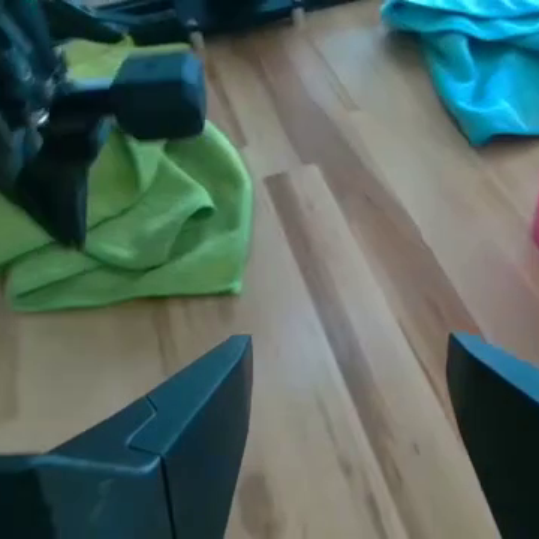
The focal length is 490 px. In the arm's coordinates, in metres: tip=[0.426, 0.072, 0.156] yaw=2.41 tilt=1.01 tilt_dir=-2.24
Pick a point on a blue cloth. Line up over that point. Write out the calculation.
Blue cloth: at (535, 75)
Spot straight below the gripper: (354, 508)
Gap right in the picture ≈ 0.174 m
Gap up in the picture ≈ 0.335 m
Picture right, in the arm's axes = (cos(yaw), sin(yaw)) = (cos(2.41), sin(2.41)) = (-0.744, 0.668)
Picture up, in the arm's axes = (-sin(yaw), cos(yaw)) = (-0.668, -0.744)
Move = gap right × picture right + gap up × picture up = 0.174 × (-0.744, 0.668) + 0.335 × (-0.668, -0.744) = (-0.353, -0.133) m
Goal = tip + move = (0.426, 0.072) + (-0.353, -0.133) = (0.073, -0.061) m
Length of the move = √((-0.353)² + (-0.133)²) = 0.377 m
Lined up before the move (within 0.02 m)? 0.377 ≥ 0.02, so no
